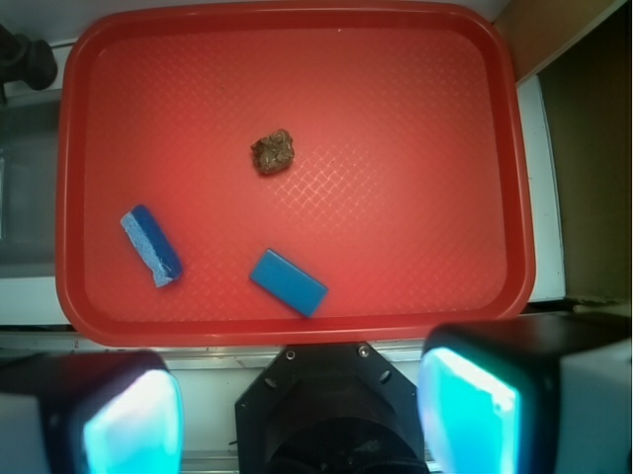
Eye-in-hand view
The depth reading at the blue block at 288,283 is 26 cm.
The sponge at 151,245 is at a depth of 24 cm.
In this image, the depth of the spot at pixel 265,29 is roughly 28 cm.
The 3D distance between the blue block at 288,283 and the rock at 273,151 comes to 11 cm.
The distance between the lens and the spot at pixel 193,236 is 26 cm.
